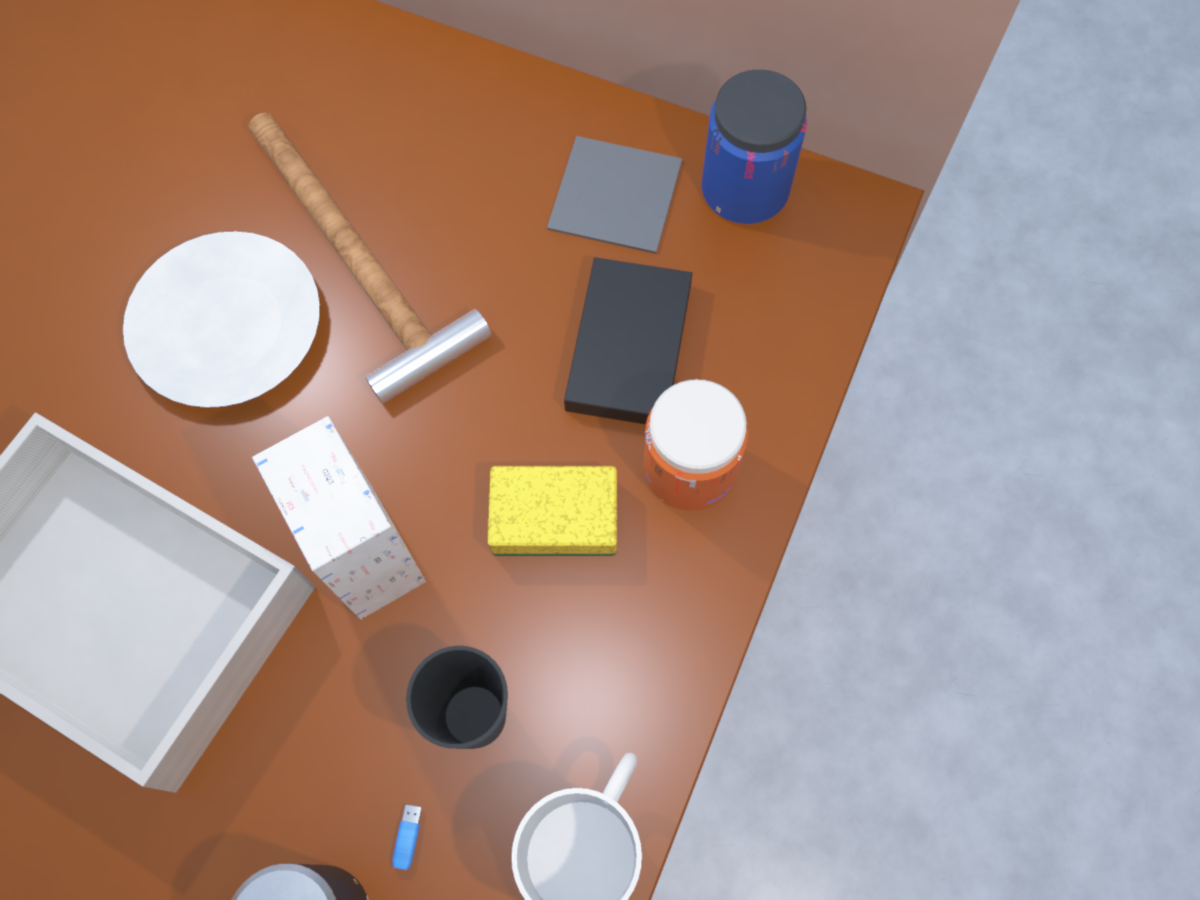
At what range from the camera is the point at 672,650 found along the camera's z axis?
89.4 centimetres

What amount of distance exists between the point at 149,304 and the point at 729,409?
1.696 ft

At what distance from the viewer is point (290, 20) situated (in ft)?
3.656

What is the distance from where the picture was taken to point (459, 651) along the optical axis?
79.6 centimetres

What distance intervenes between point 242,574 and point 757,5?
0.664m

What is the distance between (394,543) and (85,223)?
1.585 feet

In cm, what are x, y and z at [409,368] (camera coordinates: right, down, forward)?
(-15.9, -6.8, 95.5)

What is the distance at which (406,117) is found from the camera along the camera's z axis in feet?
3.520

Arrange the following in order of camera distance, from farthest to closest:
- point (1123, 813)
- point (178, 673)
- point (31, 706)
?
point (1123, 813) > point (178, 673) > point (31, 706)

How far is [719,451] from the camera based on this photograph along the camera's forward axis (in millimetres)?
845

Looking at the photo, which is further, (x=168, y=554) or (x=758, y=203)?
(x=758, y=203)

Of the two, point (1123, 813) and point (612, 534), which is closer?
point (612, 534)

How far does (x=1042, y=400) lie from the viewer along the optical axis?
1.633m

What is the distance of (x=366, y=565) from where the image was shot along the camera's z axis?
808mm

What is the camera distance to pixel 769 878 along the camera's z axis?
1.414 meters

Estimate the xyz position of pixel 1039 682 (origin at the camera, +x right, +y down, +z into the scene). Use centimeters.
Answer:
(57.6, 30.5, 149.4)

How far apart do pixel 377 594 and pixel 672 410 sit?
26.6cm
